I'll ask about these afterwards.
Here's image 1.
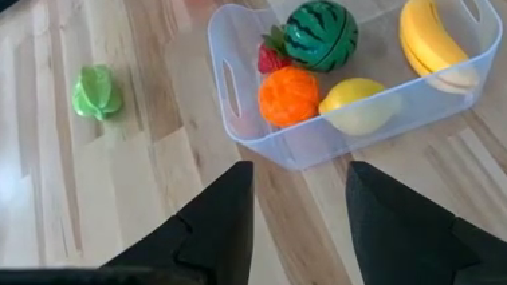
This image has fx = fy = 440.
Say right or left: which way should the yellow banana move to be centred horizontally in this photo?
left
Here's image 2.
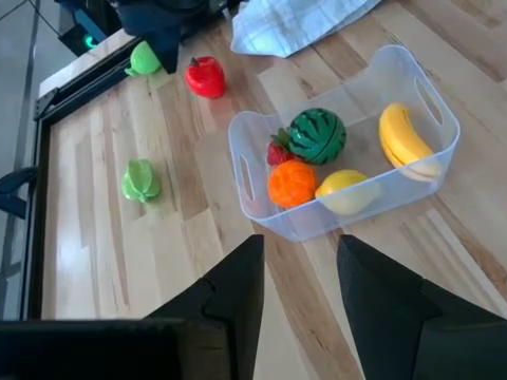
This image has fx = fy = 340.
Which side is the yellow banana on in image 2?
right
